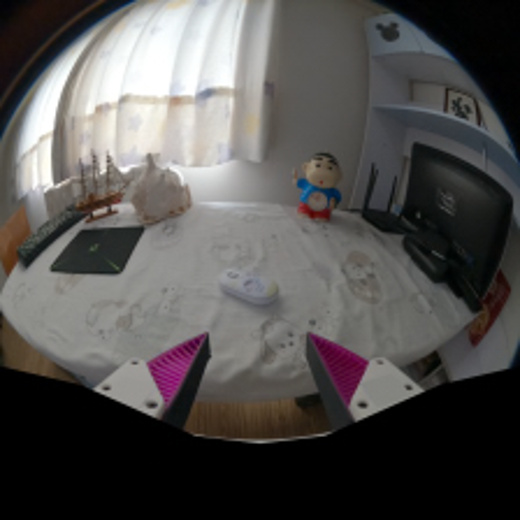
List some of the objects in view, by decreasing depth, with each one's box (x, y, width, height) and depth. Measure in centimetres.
- cartoon boy figurine: [292, 153, 49, 68]; 59.7 cm
- white plastic bag: [130, 153, 63, 72]; 49.0 cm
- wooden model ship: [77, 153, 51, 70]; 45.4 cm
- black mouse pad: [51, 228, 93, 46]; 36.0 cm
- white remote control: [218, 269, 61, 35]; 32.0 cm

